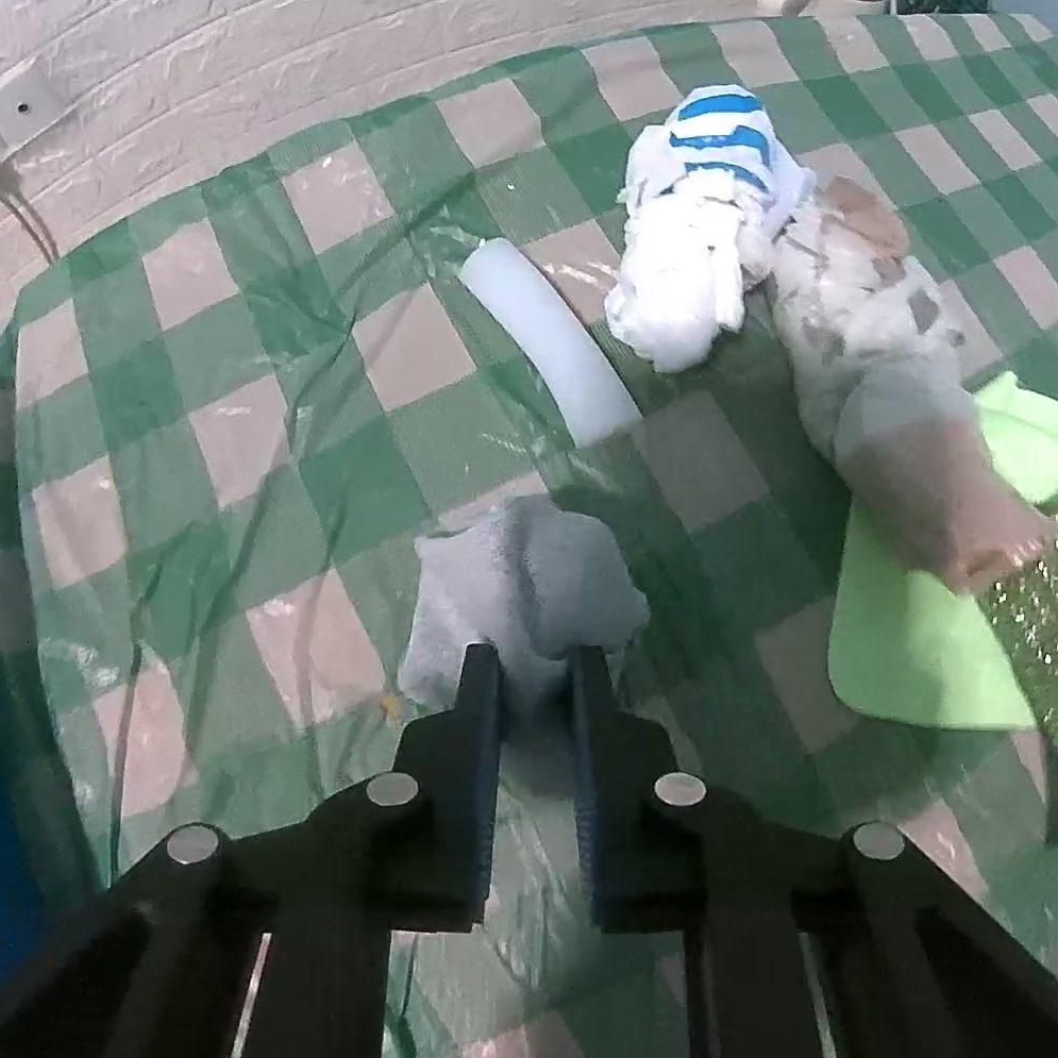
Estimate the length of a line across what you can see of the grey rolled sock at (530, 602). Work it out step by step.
Actual size ≈ 5.0 cm
Opposite edges: (414, 600), (647, 605)
Size in the image = sqrt((647 - 414)^2 + (605 - 600)^2) = 233 px
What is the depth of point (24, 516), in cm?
15.8
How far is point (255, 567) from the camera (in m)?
0.164
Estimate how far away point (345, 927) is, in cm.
5.4
